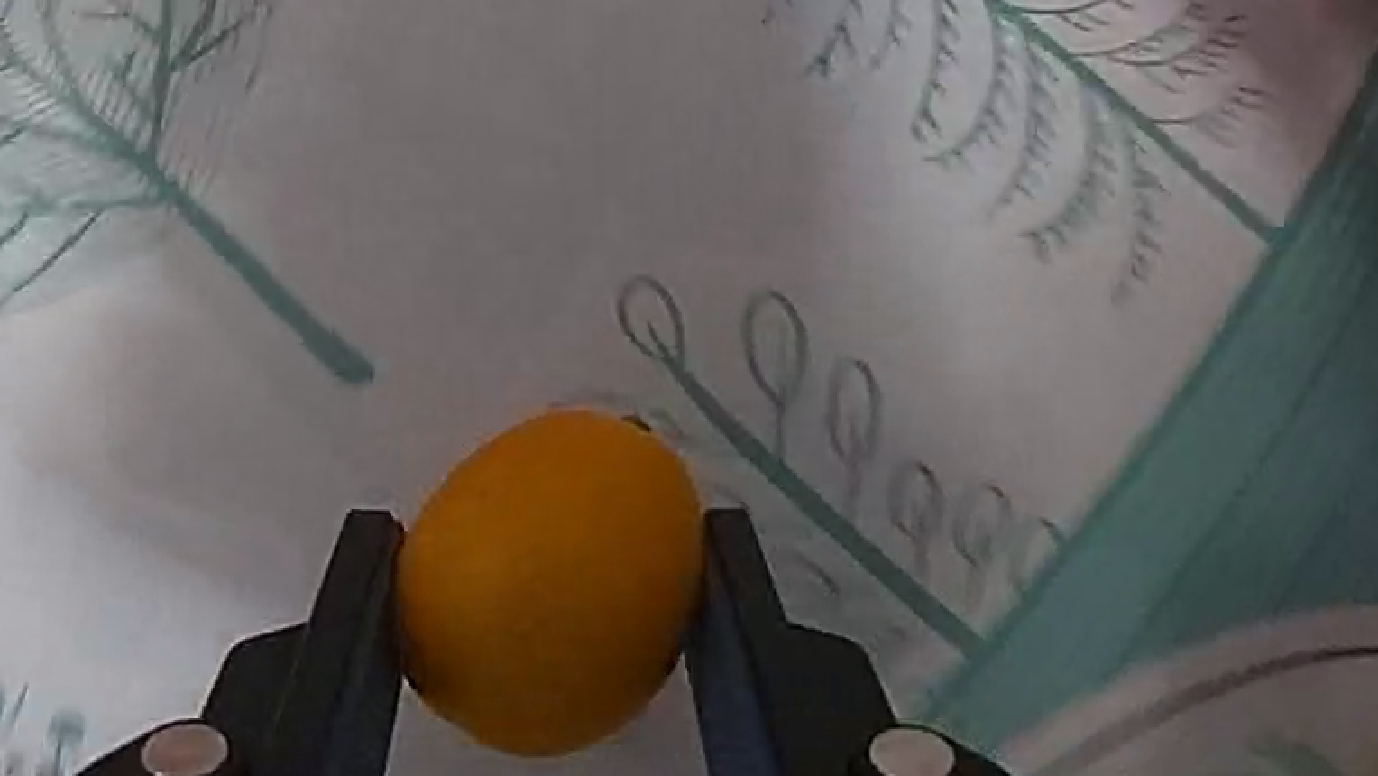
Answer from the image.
- Edge to edge, how wide is the small orange at column 549, row 578?
- 1.1 inches.
- From this vantage point, how far off is the small orange at column 549, row 578?
- 3.9 inches.
